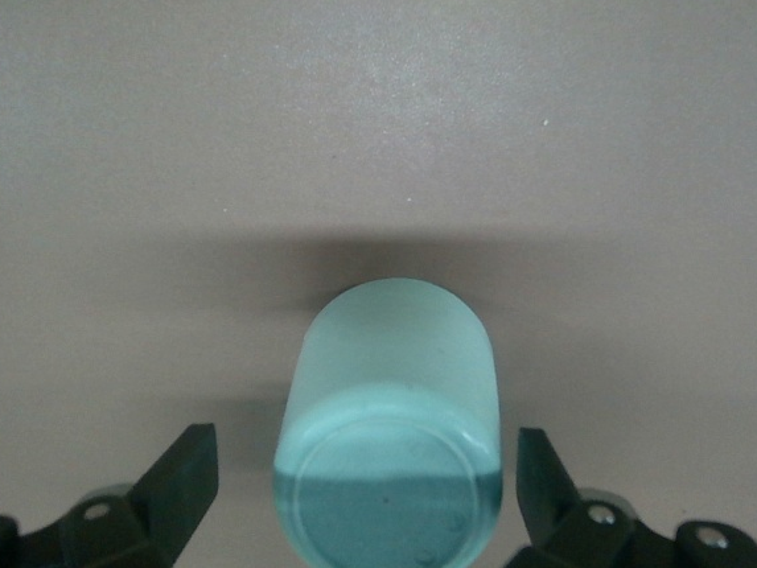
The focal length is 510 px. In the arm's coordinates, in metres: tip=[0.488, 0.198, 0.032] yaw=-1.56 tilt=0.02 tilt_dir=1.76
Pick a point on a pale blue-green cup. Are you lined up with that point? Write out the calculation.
Pale blue-green cup: pixel (391, 398)
Where the gripper would land: (372, 440)
Offset right in the picture ~ 0.008 m
Offset up in the picture ~ 0.032 m
Picture right, in the arm's axes = (cos(yaw), sin(yaw)) = (cos(-1.56), sin(-1.56)) = (0.011, -1.000)
Picture up, in the arm's axes = (-sin(yaw), cos(yaw)) = (1.000, 0.011)
Move = offset right * picture right + offset up * picture up = 0.008 * (0.011, -1.000) + 0.032 * (1.000, 0.011) = (0.032, -0.008) m
Goal = tip + move = (0.488, 0.198) + (0.032, -0.008) = (0.520, 0.190) m
Distance to move = sqrt(0.032**2 + (-0.008)**2) = 0.033 m
Lined up (within 0.02 m)? 0.033 >= 0.02, so no
